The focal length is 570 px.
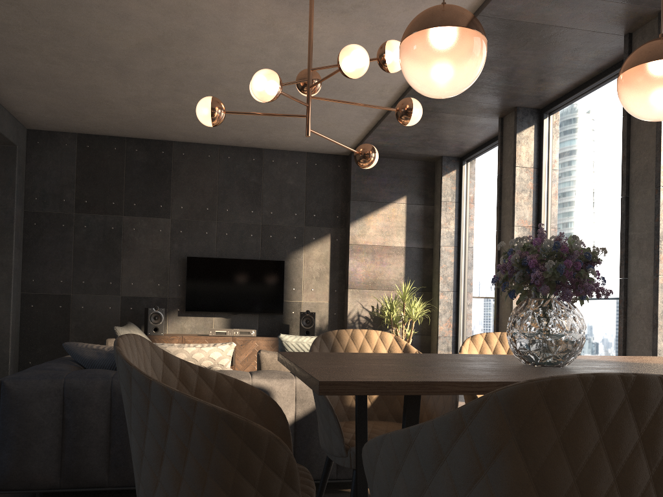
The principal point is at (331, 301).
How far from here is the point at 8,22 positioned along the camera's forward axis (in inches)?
173

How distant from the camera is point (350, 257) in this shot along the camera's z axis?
7.68m

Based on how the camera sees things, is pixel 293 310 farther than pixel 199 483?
Yes

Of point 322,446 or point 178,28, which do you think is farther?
point 178,28

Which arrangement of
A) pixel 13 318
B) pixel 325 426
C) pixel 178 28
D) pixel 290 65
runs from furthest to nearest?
pixel 13 318 → pixel 290 65 → pixel 178 28 → pixel 325 426

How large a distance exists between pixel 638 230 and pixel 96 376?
12.0 ft

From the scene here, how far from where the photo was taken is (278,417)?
175 cm

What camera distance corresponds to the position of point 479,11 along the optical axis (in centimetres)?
399

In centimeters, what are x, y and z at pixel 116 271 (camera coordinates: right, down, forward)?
(-274, -37, 727)

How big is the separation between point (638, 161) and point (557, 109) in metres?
1.70

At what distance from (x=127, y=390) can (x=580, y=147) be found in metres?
5.01

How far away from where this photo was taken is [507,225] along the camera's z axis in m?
5.92

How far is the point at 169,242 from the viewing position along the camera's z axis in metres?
7.40

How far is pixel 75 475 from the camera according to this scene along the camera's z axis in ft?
8.37

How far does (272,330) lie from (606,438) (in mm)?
6966

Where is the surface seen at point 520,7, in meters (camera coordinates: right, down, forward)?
(1.29, -2.00, 3.89)

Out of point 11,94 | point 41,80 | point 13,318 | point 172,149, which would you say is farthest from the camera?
point 172,149

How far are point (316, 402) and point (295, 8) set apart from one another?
321cm

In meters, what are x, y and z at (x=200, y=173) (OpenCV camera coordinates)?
(-1.72, -1.68, 7.49)

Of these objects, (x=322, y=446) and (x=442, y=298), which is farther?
(x=442, y=298)

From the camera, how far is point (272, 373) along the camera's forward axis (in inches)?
111

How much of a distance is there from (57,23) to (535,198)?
4.51 m

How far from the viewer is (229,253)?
24.8ft
